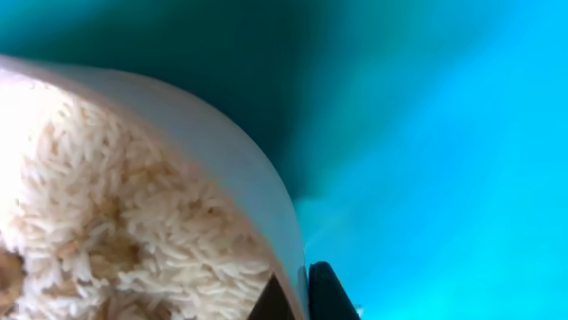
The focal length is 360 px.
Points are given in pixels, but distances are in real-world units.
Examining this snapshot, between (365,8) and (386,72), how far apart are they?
0.017 metres

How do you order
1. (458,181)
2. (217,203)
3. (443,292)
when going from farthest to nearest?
(443,292) → (458,181) → (217,203)

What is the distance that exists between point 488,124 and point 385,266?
5.7 centimetres

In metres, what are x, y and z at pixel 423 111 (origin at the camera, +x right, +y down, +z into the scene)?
(0.039, -0.013, 0.098)

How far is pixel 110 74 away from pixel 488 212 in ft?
0.381

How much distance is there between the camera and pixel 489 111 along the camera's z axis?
9.7 cm

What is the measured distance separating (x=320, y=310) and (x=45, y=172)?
0.071 meters

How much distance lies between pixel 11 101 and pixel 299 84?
6.8 centimetres

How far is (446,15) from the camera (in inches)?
3.41

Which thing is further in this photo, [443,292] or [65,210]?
[443,292]

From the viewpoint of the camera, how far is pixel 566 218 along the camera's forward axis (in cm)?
11.2

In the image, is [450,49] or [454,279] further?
[454,279]

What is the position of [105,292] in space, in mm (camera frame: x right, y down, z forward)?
(-45, 33, 95)

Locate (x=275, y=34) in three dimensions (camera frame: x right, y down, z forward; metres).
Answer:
(-0.002, -0.032, 0.091)

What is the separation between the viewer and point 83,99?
0.084 meters

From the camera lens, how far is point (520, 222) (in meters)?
0.113

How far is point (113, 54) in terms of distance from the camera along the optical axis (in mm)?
92

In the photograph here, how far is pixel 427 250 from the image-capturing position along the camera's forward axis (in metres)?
0.120

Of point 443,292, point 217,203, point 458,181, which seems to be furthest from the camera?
point 443,292

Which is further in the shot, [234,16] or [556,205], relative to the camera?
[556,205]

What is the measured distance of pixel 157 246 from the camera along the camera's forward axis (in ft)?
0.293

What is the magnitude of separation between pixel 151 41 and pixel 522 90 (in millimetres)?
98

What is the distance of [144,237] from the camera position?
89mm
